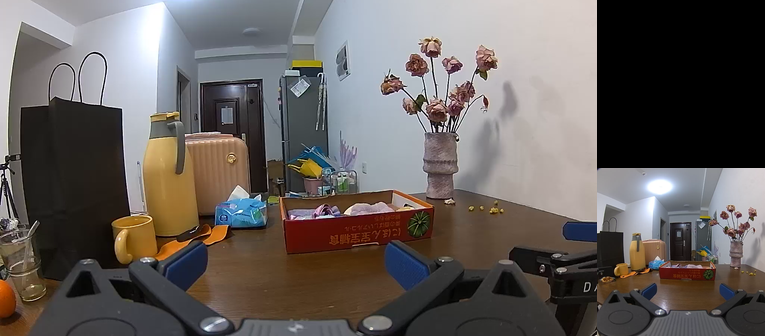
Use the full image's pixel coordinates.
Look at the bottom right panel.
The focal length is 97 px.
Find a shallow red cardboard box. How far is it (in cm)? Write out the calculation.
Pixel: (687, 274)
Edges: (659, 270), (715, 271)
Apparent span = sqrt((715 - 659)^2 + (271 - 270)^2) = 56 px
Physical span ≈ 32.5 cm
Depth = focal length * physical span / apparent span = 97 * 32.5 / 56 = 56.3 cm
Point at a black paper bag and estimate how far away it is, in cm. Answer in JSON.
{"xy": [609, 248], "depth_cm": 49.6}
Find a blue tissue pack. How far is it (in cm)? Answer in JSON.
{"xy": [656, 264], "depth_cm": 74.3}
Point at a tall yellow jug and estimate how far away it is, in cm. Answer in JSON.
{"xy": [637, 252], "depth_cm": 69.8}
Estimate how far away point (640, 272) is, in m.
0.66
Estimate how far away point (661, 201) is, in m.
3.21
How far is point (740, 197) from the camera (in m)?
0.91
